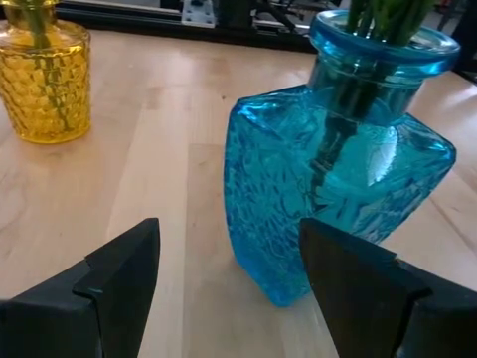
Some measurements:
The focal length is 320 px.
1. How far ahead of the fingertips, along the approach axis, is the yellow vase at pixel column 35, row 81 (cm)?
About 13.6 centimetres
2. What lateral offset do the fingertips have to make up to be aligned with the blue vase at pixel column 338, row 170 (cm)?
Right: 3.5 centimetres
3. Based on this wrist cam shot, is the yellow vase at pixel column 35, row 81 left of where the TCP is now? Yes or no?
Yes
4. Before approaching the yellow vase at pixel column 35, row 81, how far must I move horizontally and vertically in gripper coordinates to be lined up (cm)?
Left: 12.6 centimetres, up: 4.6 centimetres
